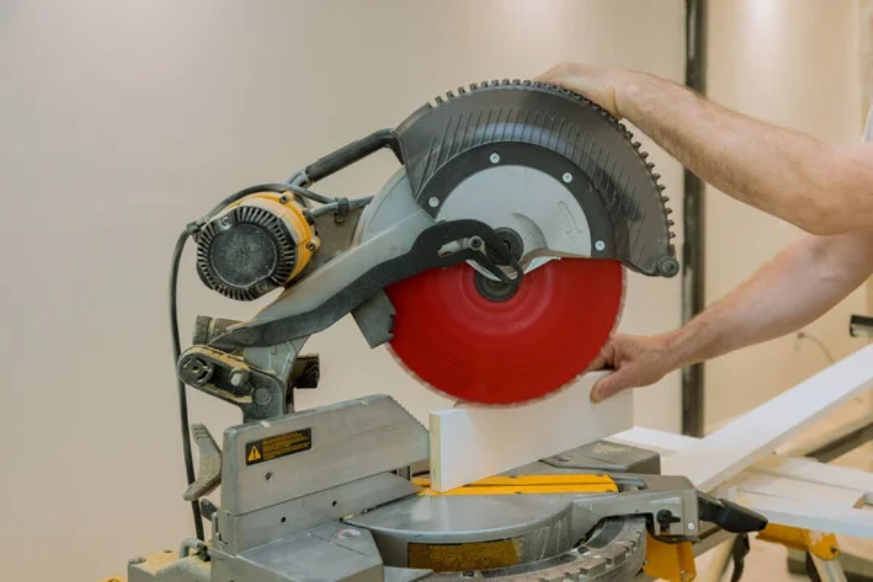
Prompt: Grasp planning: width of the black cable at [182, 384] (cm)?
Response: 1.0 centimeters

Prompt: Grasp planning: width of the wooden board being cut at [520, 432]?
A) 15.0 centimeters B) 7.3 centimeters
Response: B)

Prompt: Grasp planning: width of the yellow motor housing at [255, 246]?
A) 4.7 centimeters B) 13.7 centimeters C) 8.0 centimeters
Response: B)

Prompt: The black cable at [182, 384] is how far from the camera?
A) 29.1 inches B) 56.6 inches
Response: B)

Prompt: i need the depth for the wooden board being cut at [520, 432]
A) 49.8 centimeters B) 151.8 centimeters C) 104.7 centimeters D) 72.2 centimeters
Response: B)

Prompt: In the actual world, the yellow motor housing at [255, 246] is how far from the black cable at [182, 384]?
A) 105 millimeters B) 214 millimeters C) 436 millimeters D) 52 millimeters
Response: B)

